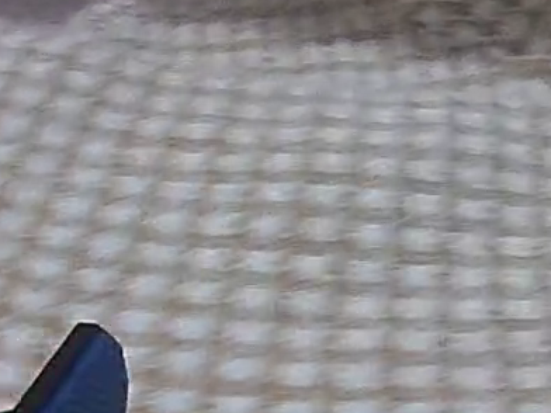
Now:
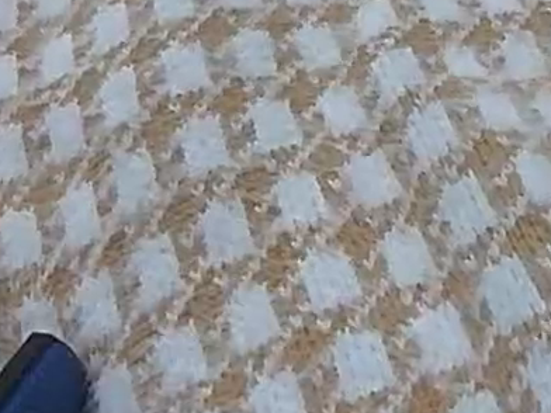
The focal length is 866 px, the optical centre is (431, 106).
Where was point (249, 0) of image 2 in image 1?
out of view
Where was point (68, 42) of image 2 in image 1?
out of view
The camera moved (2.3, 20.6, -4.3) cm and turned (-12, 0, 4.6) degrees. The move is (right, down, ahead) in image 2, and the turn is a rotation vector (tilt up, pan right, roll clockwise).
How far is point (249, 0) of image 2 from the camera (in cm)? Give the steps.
Same point in image 1: out of view, so can't triangulate
Depth by eye ~ 13.1 cm
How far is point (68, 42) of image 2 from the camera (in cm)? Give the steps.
Same point in image 1: out of view, so can't triangulate
Depth by eye ~ 12.4 cm
